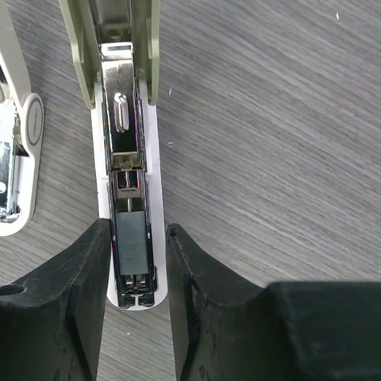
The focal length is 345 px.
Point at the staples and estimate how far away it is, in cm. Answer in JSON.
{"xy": [131, 245], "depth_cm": 14.0}
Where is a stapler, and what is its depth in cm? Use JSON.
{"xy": [122, 119], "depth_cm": 13.4}
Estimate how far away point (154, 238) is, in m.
0.145
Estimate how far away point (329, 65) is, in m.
0.167
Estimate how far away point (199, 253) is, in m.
0.106
